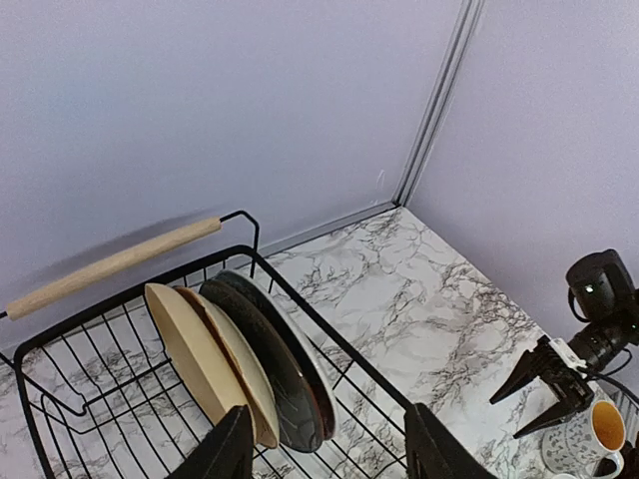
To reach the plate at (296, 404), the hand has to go left.
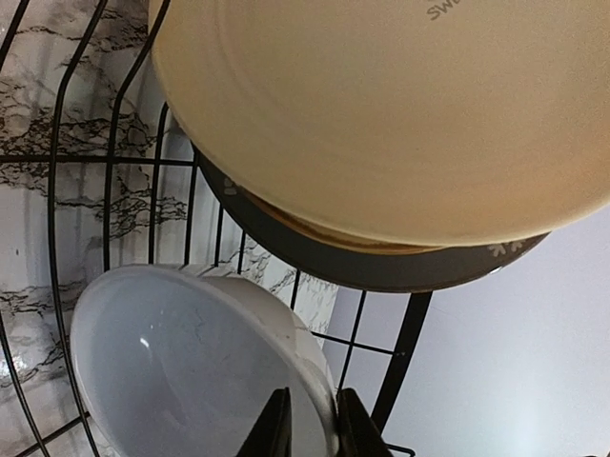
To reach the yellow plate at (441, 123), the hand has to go right.
